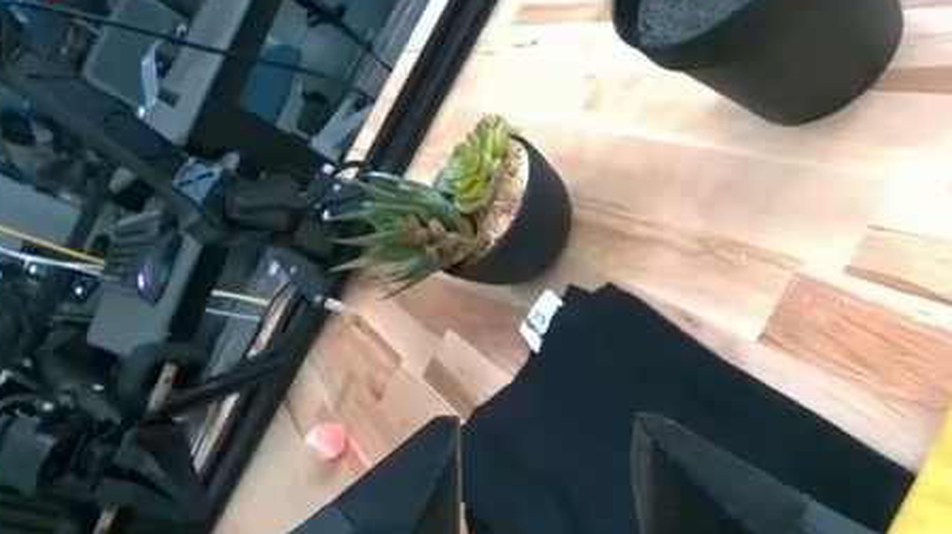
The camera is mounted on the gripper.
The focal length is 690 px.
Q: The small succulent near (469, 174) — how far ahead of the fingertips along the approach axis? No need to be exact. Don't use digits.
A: thirty-five centimetres
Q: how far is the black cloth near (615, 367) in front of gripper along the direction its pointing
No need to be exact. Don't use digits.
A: twenty-five centimetres
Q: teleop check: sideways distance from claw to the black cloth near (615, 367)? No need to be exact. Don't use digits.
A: six centimetres right
